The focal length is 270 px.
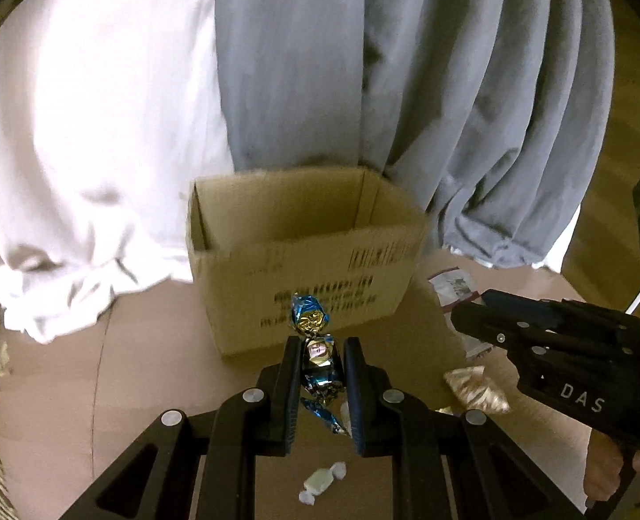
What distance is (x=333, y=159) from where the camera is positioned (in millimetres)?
329

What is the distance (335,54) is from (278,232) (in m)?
0.241

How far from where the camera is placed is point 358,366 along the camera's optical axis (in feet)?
0.300

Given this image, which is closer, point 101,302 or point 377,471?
point 377,471

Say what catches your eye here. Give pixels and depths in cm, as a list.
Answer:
- blue-and-gold foil candy [317,360]: 10.6 cm
- pale wrapped sweet [321,481]: 17.8 cm

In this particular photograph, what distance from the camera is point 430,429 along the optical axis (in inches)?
2.26

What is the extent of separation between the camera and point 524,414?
0.229m

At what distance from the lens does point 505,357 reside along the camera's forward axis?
0.994ft

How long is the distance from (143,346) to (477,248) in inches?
23.23

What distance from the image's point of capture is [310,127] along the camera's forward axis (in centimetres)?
28.9

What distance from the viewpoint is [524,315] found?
0.129 meters

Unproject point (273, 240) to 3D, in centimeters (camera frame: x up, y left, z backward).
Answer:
(2.7, 6.5, -37.5)

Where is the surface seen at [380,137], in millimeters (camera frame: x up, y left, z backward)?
(159, -78, -320)

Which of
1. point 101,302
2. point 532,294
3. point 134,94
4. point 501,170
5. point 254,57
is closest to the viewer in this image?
point 134,94

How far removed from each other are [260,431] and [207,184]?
287 mm

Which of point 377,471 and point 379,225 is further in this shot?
point 379,225

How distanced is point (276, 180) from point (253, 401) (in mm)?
287

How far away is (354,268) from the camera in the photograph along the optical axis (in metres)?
0.255
